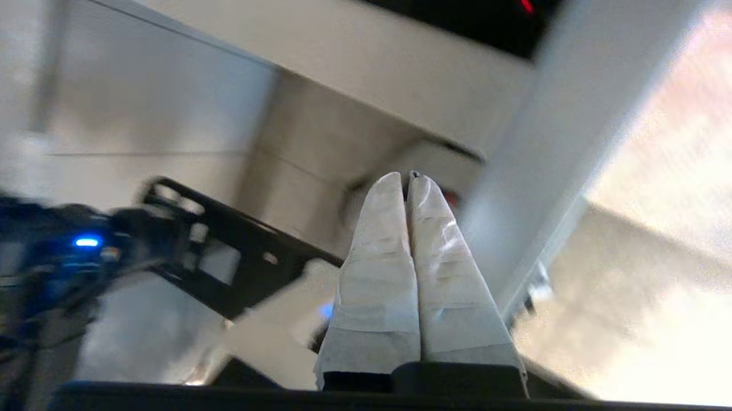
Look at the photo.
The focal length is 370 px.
**Question:** Could you work out the distance between the surface at (215, 64) and the surface at (628, 19)?
**Answer:** ~97.8 cm.

**Question:** Check whether the distance from the camera to the surface at (228, 289) is below 74 cm.
**Answer:** Yes.

**Question:** Is the surface at (215, 64) nearer to the point the photo was taken from than the surface at (482, 135)?
**Answer:** No.

